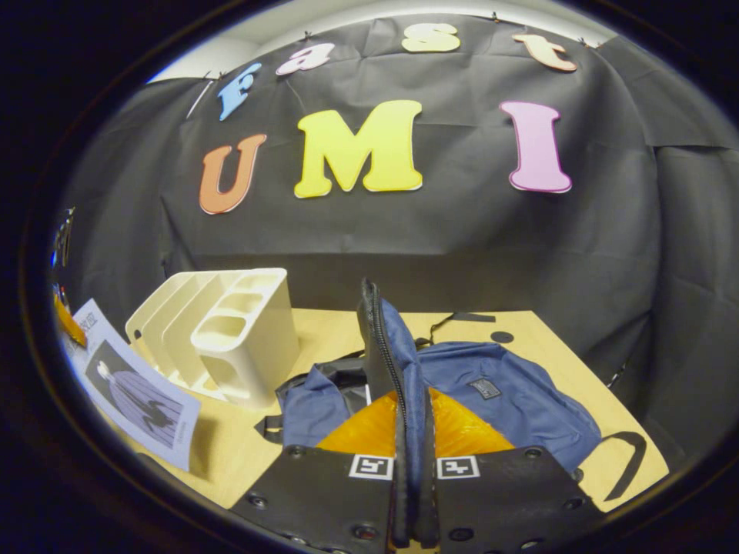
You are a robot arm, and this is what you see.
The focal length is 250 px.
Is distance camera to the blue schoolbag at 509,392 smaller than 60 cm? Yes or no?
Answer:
yes
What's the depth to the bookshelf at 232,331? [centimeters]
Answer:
36.2 cm
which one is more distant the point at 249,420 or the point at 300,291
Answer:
the point at 300,291
